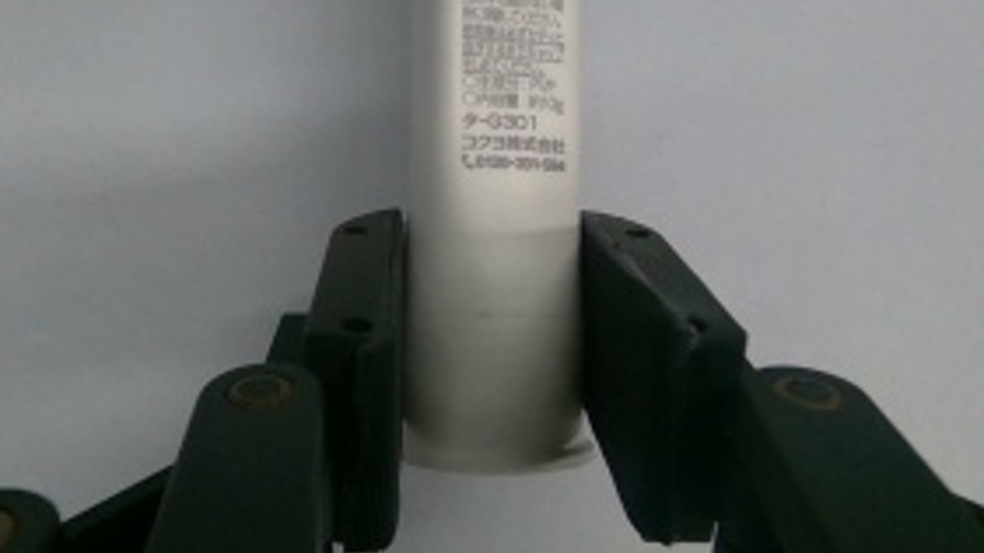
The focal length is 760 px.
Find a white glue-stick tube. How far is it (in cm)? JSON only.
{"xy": [492, 225], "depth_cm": 9.7}
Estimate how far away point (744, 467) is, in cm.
7.3
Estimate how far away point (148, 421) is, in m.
0.119
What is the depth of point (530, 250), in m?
0.097
